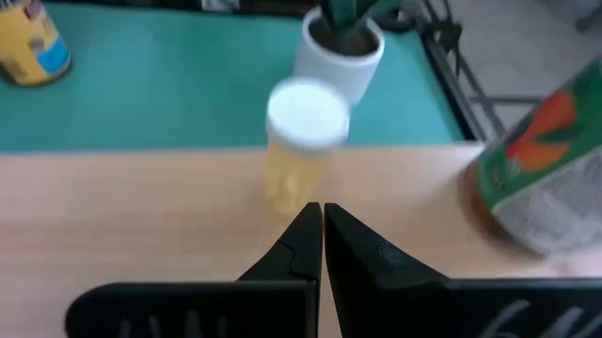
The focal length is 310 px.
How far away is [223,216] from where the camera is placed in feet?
0.449

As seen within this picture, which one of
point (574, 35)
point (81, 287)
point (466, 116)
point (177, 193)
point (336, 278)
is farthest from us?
point (574, 35)

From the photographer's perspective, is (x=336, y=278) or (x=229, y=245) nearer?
(x=336, y=278)

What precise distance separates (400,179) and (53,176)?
16.4 cm

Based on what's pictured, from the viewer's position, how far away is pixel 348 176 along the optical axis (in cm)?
15.9

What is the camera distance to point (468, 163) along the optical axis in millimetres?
171

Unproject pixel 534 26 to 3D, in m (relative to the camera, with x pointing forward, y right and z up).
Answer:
(2.138, 1.654, 0.989)

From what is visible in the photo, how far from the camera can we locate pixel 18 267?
114mm

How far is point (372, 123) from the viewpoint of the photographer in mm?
373

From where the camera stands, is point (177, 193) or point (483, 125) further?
point (483, 125)

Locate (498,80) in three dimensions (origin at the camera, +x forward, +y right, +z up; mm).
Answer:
(1733, 1129, 495)

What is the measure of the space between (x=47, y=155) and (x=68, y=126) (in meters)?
0.209

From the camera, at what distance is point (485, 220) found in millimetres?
149

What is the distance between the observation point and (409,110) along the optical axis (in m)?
0.394

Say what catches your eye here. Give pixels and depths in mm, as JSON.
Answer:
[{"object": "small white-capped bottle", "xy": [303, 141], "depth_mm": 93}]

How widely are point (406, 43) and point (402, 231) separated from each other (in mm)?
402

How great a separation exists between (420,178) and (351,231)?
3.90 inches

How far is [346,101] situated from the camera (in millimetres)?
372
